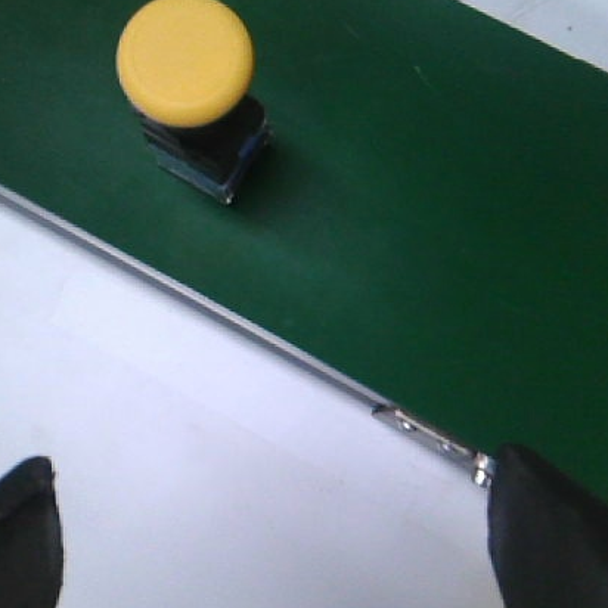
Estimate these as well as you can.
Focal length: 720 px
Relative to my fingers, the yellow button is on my left.
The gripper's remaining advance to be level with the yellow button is 11.2 centimetres.
